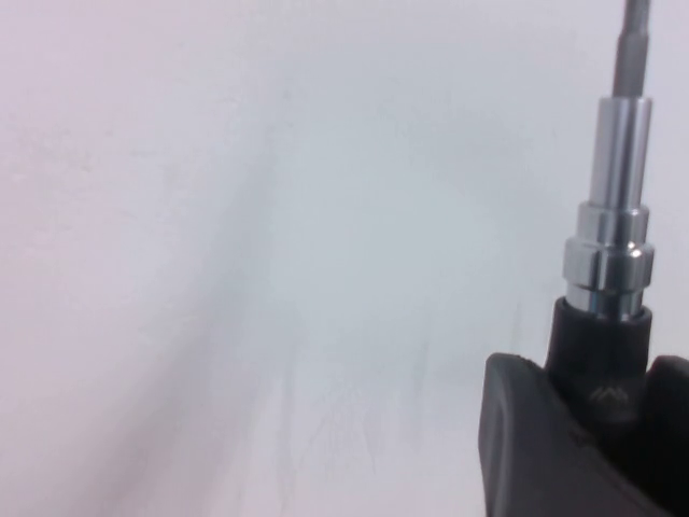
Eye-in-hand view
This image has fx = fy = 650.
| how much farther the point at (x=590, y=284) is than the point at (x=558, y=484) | 1.7 inches |
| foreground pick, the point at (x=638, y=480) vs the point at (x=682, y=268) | The point at (x=638, y=480) |
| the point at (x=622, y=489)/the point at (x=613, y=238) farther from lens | The point at (x=613, y=238) |
